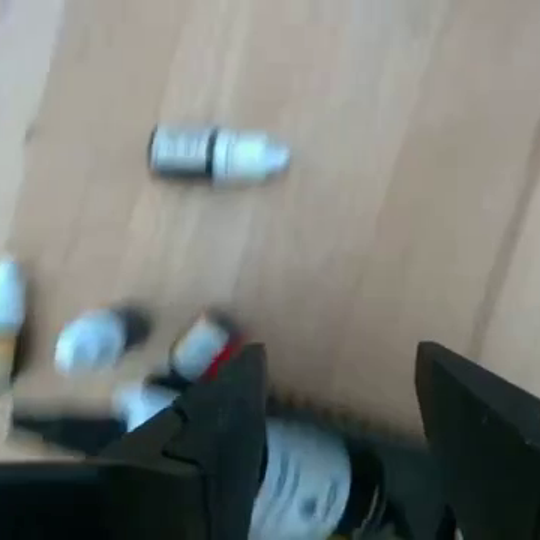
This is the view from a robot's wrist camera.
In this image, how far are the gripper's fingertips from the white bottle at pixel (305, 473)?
Estimated at 51 millimeters.
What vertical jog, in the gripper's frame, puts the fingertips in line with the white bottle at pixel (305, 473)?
You'd move 48 millimeters down.
